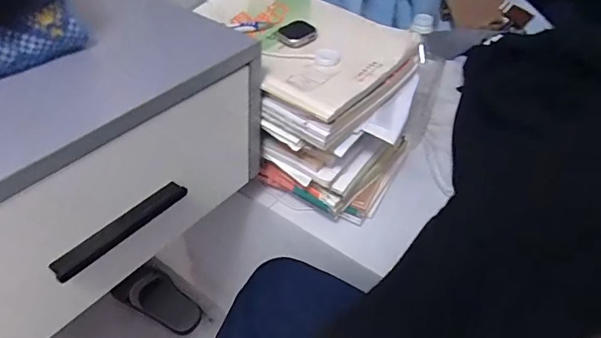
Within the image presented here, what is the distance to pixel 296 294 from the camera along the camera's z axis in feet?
1.636

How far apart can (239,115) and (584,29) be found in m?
0.534

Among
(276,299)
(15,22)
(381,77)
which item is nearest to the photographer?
(15,22)

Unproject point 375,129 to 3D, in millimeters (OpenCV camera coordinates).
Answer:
(92, -49, 549)

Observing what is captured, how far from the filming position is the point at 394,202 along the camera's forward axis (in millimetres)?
662

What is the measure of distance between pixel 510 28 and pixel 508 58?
0.166m

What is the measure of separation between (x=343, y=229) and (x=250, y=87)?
9.76 inches

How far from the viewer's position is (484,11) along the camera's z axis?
81.1cm

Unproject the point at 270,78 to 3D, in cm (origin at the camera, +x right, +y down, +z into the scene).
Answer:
(-3.5, -10.6, 51.2)

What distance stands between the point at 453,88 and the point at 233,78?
41.3 centimetres

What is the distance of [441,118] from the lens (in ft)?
2.430

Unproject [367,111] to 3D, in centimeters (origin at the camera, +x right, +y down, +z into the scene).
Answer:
(8.2, -7.1, 55.1)

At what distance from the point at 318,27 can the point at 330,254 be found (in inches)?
12.03

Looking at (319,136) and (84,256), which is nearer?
(84,256)

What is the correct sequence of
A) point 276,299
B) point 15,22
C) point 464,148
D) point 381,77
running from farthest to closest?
point 464,148 → point 381,77 → point 276,299 → point 15,22

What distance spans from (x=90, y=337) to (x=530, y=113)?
98.6 cm

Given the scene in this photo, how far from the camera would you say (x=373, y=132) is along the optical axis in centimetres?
54.8

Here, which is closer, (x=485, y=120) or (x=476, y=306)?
(x=476, y=306)

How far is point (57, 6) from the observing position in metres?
0.394

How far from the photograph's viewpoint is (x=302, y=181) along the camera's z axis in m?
0.589

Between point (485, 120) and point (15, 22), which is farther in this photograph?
point (485, 120)

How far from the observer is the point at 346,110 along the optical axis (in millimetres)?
494

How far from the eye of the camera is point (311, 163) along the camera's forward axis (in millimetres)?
568
